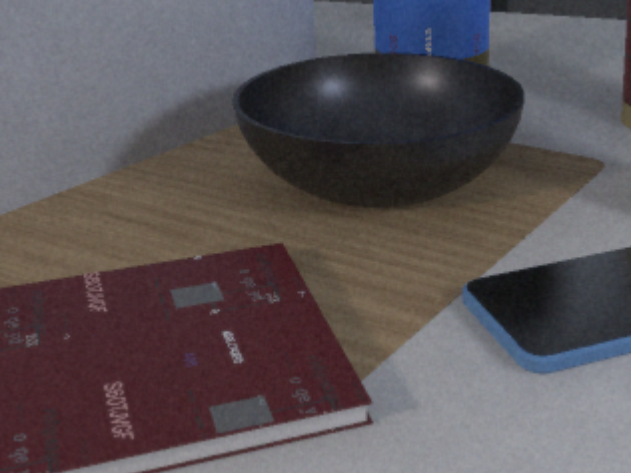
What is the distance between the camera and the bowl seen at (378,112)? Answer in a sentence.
From where the picture was taken, the bowl seen at (378,112) is about 68.5 centimeters away.
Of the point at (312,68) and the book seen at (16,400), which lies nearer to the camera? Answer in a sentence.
Of the point at (312,68) and the book seen at (16,400), the one in front from the camera's view is the book seen at (16,400).
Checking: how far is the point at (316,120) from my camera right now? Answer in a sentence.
The picture puts the point at (316,120) at a depth of 67.5 centimeters.
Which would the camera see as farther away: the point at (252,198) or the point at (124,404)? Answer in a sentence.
Of the point at (252,198) and the point at (124,404), the more distant from the viewpoint is the point at (252,198).
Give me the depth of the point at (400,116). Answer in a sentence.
Seen from the camera, the point at (400,116) lies at a depth of 68.2 centimeters.
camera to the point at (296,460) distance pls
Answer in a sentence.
The point at (296,460) sits 41.5 centimeters from the camera.
